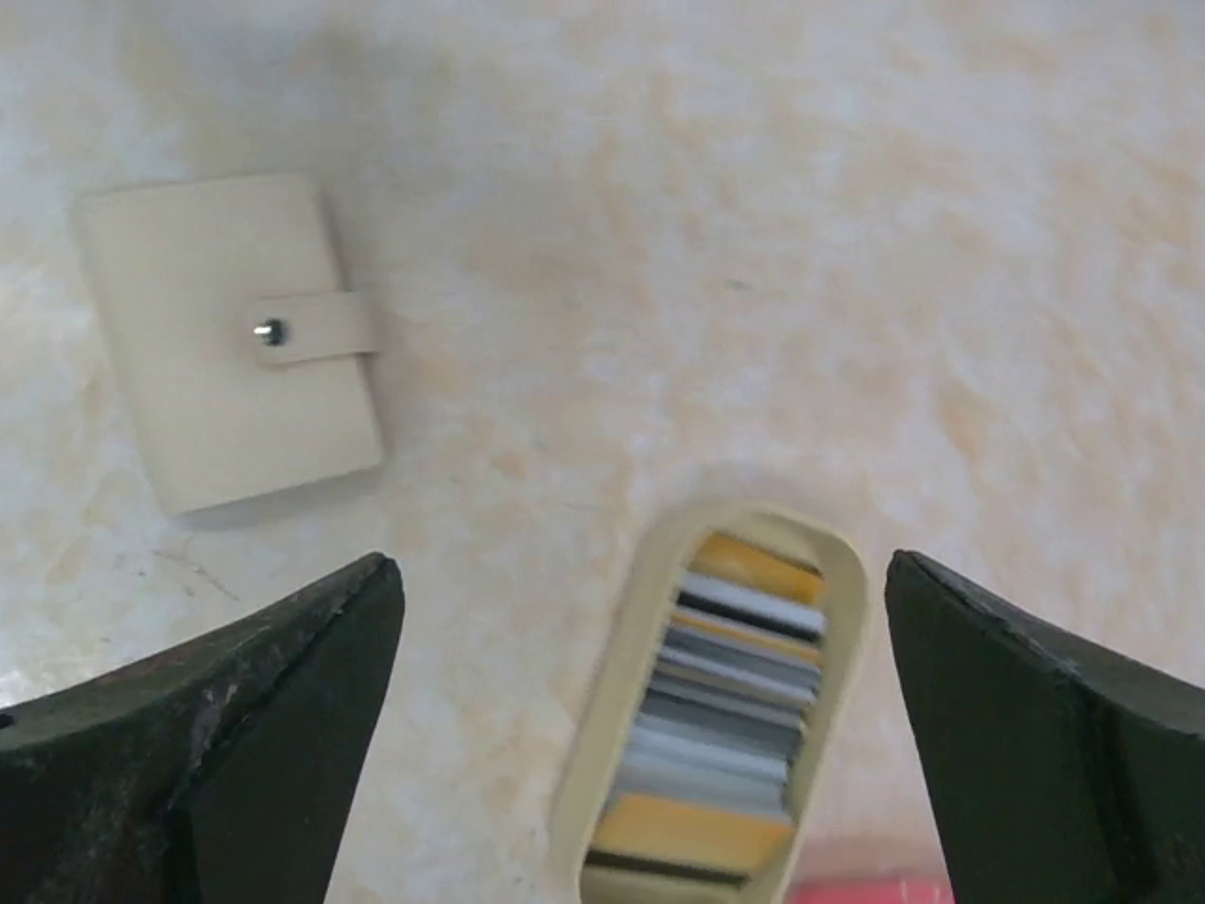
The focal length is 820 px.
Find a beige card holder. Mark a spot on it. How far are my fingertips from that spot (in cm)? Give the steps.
Where the fingertips would meet: pixel (643, 570), depth: about 14.9 cm
Beige card holder: pixel (240, 334), depth: about 28.0 cm
Ahead = object depth - fingertip depth = 28.0 - 14.9 = 13.1 cm
Right of the fingertips: about -14.3 cm
Down from the fingertips: about -6.3 cm
Straight-line distance = sqrt(ahead^2 + right^2 + down^2) = sqrt(13.1^2 + (-14.3)^2 + (-6.3)^2) = 20.4 cm
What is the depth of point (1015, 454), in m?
0.450
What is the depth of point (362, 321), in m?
0.294
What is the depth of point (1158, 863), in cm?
6.9
